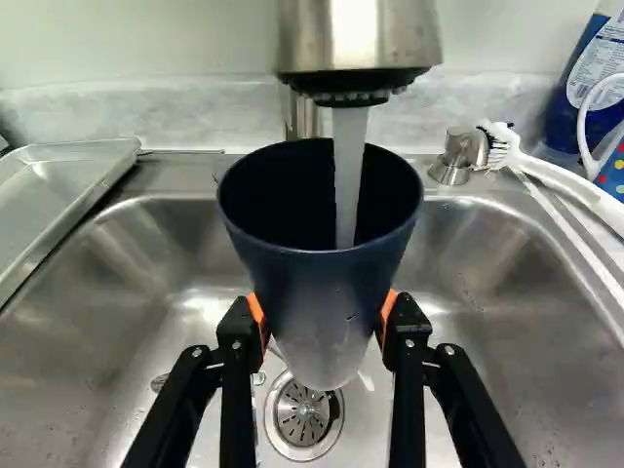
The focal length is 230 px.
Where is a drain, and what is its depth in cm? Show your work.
Position in the image: (304, 418)
Edge pixels: (265, 406), (339, 434)
Span in pixels = sqrt((339 - 265)^2 + (434 - 406)^2) = 79 px
Physical span ≈ 11.0 cm
Distance = focal length * physical span / span in pixels = 230 * 11.0 / 79 = 32.0 cm
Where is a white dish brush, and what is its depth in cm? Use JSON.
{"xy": [505, 153], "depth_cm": 30.4}
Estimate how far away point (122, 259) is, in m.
0.304
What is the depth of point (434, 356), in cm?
11.9
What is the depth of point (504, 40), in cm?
29.3
